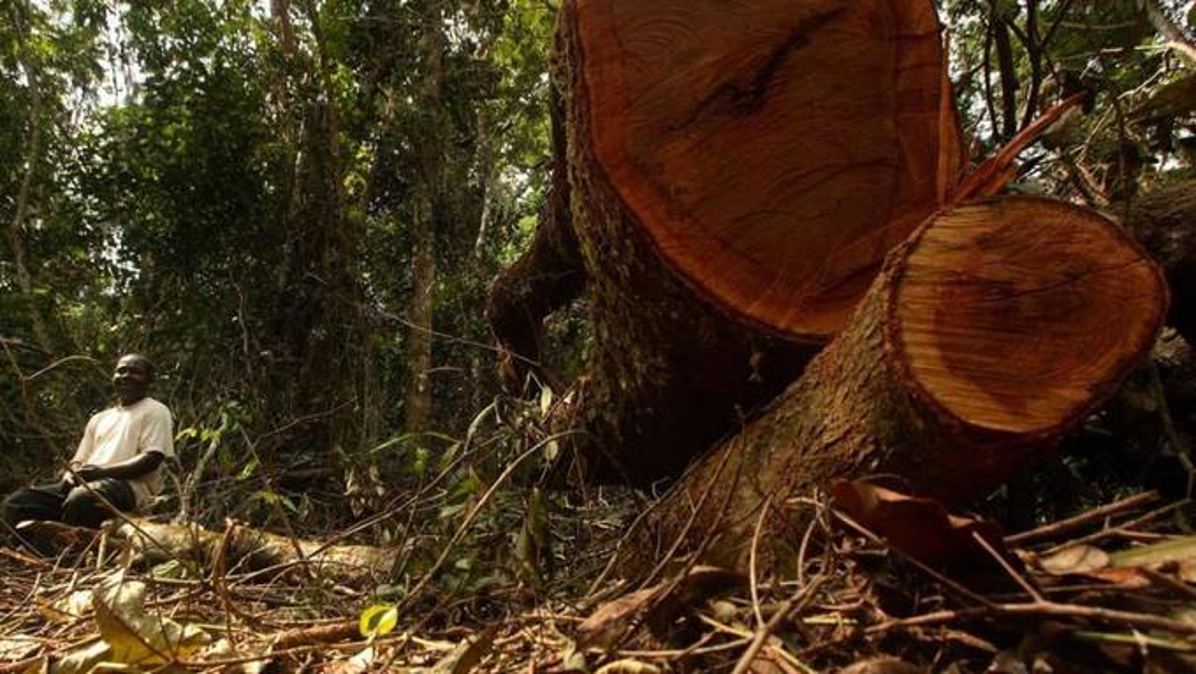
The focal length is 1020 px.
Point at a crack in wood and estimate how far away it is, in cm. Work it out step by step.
Location: (762, 76)
Endpoints: (674, 129), (845, 7)
Apparent size = √((845 - 674)² + (129 - 7)²) = 210 px
Real size ≈ 38.8 cm
Depth = focal length · real size / apparent size = 1020 · 38.8 / 210 = 188.5 cm
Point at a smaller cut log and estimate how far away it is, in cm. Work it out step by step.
Location: (934, 377)
Endpoints: (623, 567), (1140, 250)
Apparent size = √((1140 - 623)² + (567 - 250)²) = 606 px
Real size ≈ 86.8 cm
Depth = focal length · real size / apparent size = 1020 · 86.8 / 606 = 146.1 cm
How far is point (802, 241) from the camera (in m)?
1.870
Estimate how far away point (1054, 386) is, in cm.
144.8
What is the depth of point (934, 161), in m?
1.955
